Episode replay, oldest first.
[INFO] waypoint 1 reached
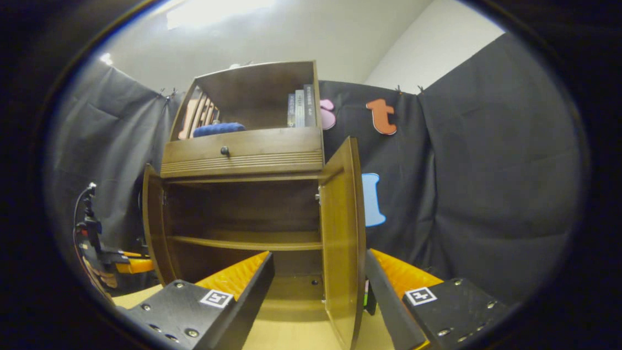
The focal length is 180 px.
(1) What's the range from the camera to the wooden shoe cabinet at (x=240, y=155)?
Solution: Close to 48 cm.
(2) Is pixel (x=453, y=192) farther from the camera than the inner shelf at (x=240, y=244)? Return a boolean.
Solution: True
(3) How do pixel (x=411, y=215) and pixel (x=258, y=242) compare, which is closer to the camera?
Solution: Pixel (x=258, y=242) is closer to the camera.
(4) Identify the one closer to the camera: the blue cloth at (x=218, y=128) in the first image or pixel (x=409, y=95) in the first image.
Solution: That's the blue cloth at (x=218, y=128) in the first image.
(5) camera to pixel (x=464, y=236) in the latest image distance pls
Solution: 61 cm from the camera.
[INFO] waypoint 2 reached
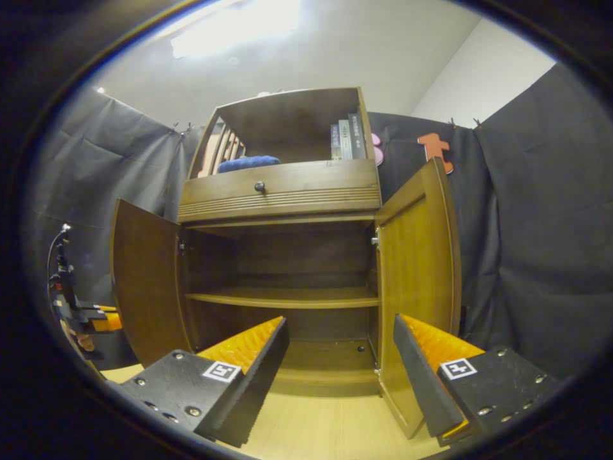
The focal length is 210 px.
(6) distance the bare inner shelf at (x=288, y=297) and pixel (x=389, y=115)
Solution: roughly 114 cm
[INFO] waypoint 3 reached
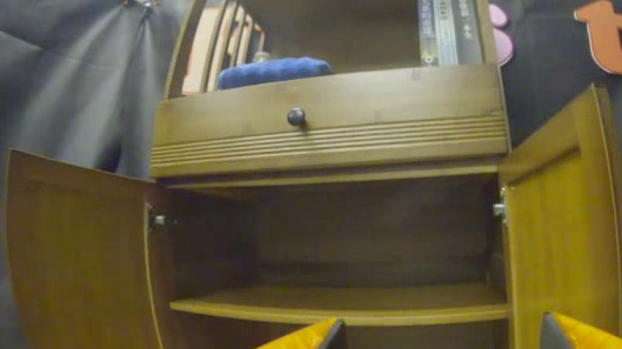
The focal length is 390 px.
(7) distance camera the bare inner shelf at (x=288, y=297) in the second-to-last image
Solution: It's about 53 cm away.
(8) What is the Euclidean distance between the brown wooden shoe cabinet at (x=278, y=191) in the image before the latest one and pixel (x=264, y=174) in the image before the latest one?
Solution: I'd say 7 cm.
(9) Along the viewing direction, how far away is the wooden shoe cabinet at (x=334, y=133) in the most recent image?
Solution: The depth is 51 cm.
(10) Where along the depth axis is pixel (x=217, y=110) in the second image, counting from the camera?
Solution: Pixel (x=217, y=110) in the second image sits about 68 cm away.
